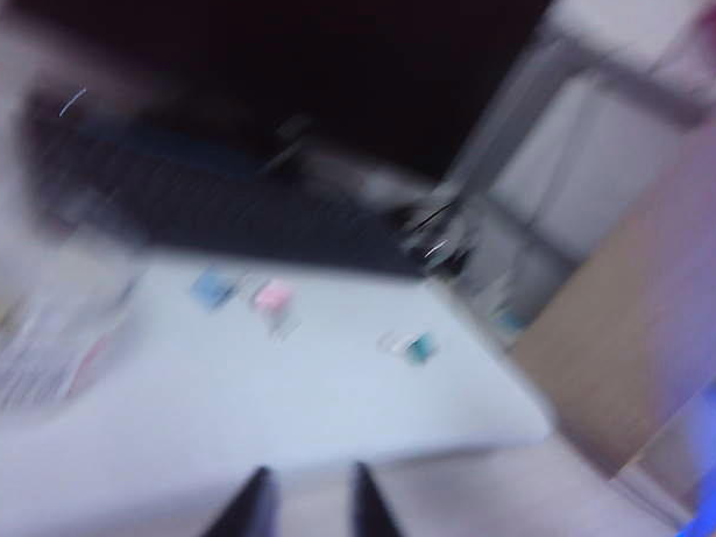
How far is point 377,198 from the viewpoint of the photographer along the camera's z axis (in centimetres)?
88.6

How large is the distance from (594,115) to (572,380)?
0.437 metres

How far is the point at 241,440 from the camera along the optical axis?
31.2 cm

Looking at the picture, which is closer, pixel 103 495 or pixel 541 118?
pixel 103 495

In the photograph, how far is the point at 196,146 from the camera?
1.826 feet

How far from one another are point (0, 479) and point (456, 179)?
0.848 m

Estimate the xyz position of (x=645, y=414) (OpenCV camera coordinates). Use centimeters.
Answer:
(34.8, 17.6, 63.7)

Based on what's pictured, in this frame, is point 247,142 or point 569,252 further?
point 569,252

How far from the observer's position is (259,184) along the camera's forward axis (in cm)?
56.1

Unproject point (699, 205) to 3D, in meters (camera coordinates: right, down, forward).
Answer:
(0.406, -0.075, 0.626)

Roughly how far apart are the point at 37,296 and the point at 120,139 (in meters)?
0.198

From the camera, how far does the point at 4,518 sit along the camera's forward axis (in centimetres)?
21.4

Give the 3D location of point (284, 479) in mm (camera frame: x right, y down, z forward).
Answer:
(-44, 127, 319)

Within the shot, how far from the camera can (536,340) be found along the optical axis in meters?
0.739

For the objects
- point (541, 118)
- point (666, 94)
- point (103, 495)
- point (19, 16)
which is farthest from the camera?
point (541, 118)

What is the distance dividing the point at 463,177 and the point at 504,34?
328 mm

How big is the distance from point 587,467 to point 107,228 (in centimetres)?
59.3

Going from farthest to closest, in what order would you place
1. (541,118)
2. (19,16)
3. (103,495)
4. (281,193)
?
(541,118) > (281,193) > (19,16) > (103,495)

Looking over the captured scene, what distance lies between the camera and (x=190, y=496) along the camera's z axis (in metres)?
0.275

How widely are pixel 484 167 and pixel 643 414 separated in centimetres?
49.4

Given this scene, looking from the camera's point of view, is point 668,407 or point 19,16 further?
point 668,407

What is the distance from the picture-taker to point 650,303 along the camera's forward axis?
64.8 cm

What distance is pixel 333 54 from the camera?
564 millimetres
